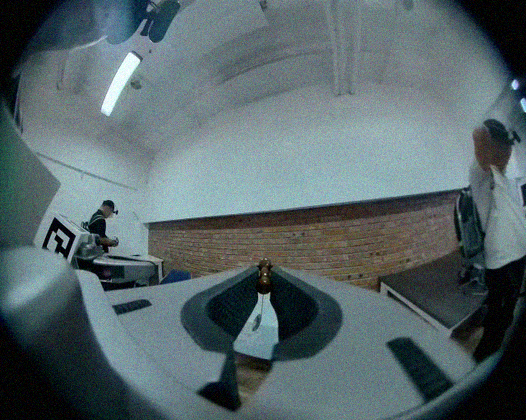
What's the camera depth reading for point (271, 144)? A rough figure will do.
Somewhere near 120 cm.
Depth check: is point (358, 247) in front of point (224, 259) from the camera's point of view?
yes
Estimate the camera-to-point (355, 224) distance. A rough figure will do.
Around 92 cm.
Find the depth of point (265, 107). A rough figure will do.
It's roughly 136 cm from the lens.
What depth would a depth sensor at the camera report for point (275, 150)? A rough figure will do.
117 cm, roughly.
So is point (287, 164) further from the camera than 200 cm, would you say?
no
